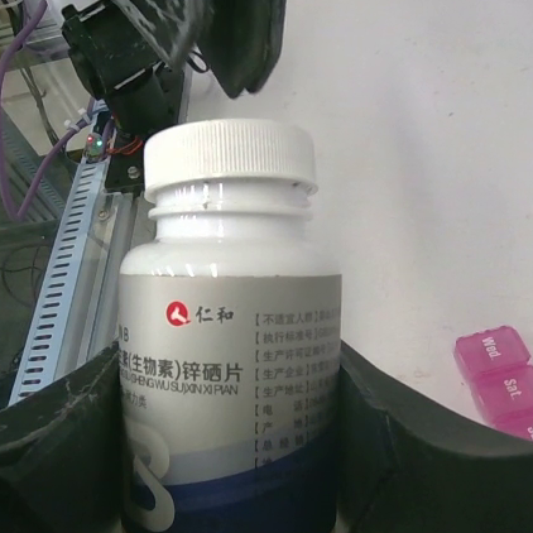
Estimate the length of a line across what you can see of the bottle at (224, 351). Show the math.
Real size ~ 4.7 cm
Opposite edges: (120, 351), (339, 351)
Size in pixels = 339 - 120 = 219 px
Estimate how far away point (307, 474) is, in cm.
9.8
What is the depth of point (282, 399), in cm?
9.3
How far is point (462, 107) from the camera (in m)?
0.466
